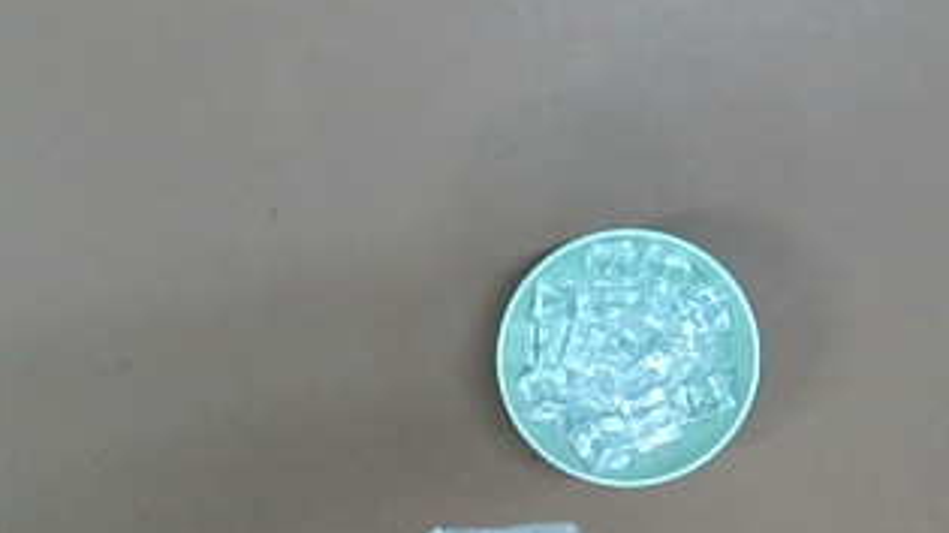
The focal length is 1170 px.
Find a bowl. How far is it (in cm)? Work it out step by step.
Location: (631, 359)
Edge pixels: (495, 358), (760, 358)
Span in the image = 760 - 495 = 265 px
Physical span ≈ 13.6 cm
Depth = focal length * physical span / span in the image = 1170 * 13.6 / 265 = 60.0 cm
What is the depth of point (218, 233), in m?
0.636
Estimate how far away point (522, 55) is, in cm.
62.7
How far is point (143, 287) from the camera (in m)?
0.639
